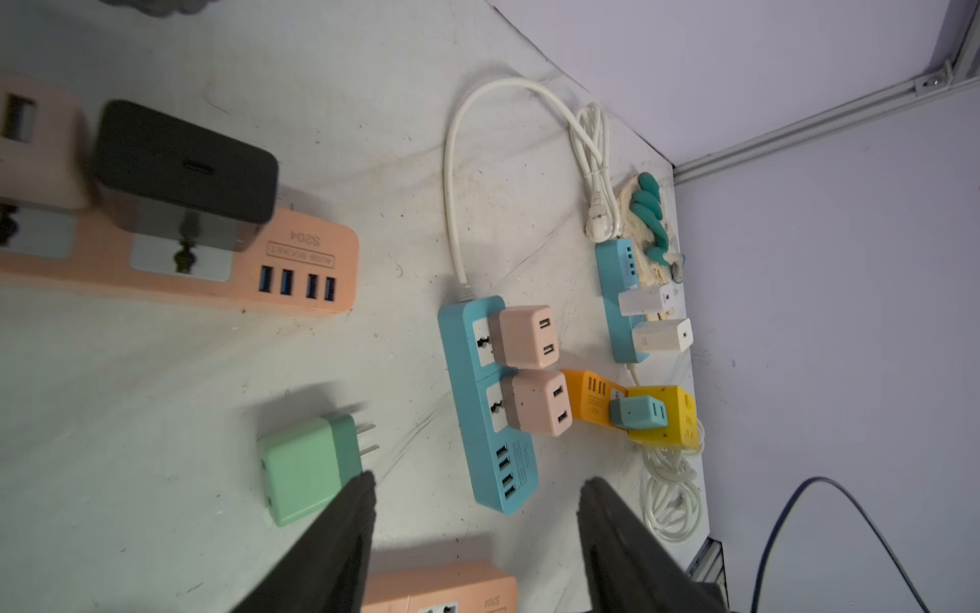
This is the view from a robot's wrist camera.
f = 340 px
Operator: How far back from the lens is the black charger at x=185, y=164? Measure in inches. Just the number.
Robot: 4.6
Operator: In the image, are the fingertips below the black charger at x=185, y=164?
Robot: yes
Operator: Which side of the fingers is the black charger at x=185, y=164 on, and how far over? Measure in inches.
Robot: 4.0 to the left
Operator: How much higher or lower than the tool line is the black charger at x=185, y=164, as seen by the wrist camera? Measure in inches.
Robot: 2.9 up
